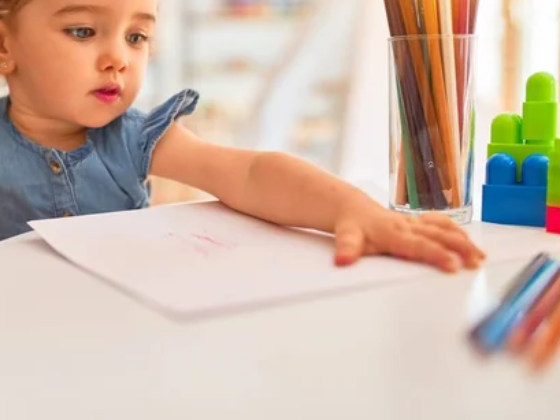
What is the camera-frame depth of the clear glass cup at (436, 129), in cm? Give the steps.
Opposite edges: (431, 35), (431, 211)
True size across the line of sight ≈ 14.5 cm
Apparent size = 211 - 35 = 176 px
Focal length ≈ 810 px
Distance from the camera = focal length · true size / apparent size = 810 · 14.5 / 176 = 66.7 cm
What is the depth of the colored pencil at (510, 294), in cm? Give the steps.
Opposite edges: (544, 252), (472, 342)
True size across the line of sight ≈ 6.5 cm
Apparent size = √((544 - 472)² + (342 - 252)²) = 115 px
Distance from the camera = focal length · true size / apparent size = 810 · 6.5 / 115 = 45.8 cm
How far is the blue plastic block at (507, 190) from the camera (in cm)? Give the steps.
Opposite edges: (507, 154), (507, 224)
True size across the line of sight ≈ 5.7 cm
Apparent size = 224 - 154 = 70 px
Distance from the camera = focal length · true size / apparent size = 810 · 5.7 / 70 = 66.0 cm
